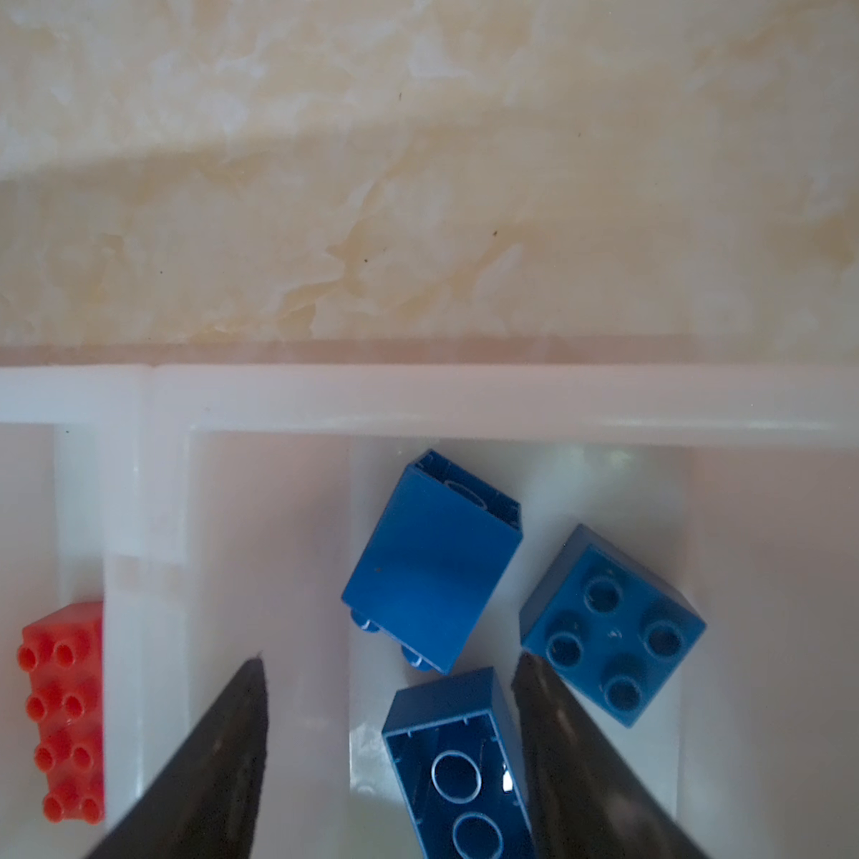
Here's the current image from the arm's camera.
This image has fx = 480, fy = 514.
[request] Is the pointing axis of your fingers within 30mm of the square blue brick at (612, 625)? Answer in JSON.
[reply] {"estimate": false}
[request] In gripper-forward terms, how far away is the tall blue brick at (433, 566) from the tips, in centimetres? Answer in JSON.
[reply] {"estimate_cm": 2.7}
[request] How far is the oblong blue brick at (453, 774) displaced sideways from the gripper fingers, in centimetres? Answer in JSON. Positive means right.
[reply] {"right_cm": 1.9}
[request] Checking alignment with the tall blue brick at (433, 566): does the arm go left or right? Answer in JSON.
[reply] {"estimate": "right"}
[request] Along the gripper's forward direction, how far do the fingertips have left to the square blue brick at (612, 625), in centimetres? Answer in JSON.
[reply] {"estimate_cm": 2.3}
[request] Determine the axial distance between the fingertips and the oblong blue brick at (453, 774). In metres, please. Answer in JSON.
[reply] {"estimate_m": 0.014}
